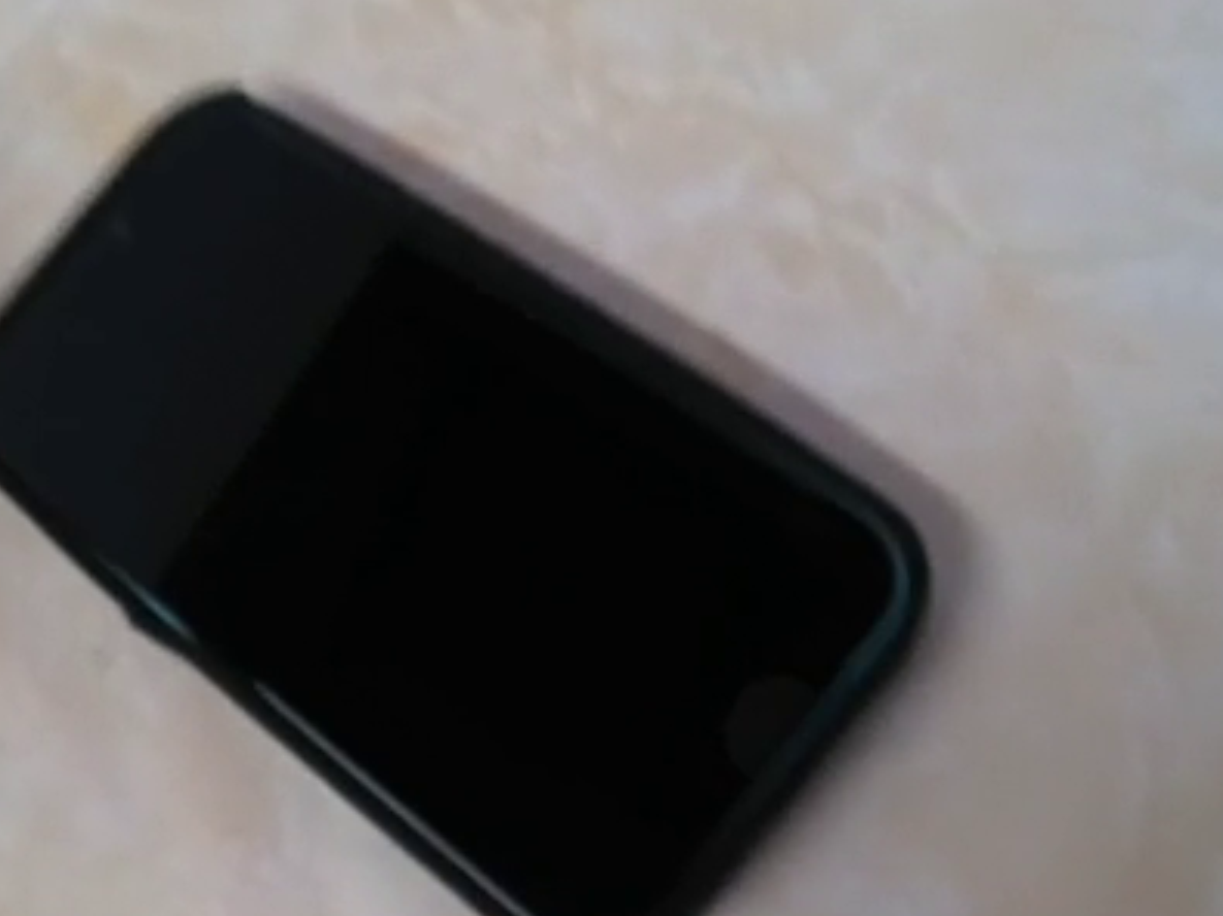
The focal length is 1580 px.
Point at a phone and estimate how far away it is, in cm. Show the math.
Location: (521, 580)
Edges: (260, 724), (591, 306)
Size in the image = sqrt((591 - 260)^2 + (724 - 306)^2) = 533 px
Actual size ≈ 7.6 cm
Distance from the camera = focal length * actual size / size in the image = 1580 * 7.6 / 533 = 22.5 cm
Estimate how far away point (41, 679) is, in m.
0.247
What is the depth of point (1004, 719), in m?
0.200
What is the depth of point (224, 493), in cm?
23.3
